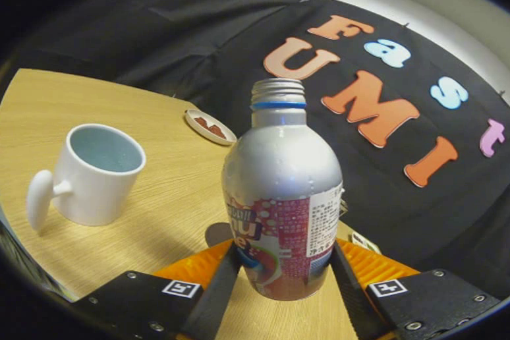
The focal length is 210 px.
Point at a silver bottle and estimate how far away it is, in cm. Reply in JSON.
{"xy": [281, 172], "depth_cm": 9.5}
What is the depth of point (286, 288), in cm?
11.7
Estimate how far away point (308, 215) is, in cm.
10.0
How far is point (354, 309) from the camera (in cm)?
7.3
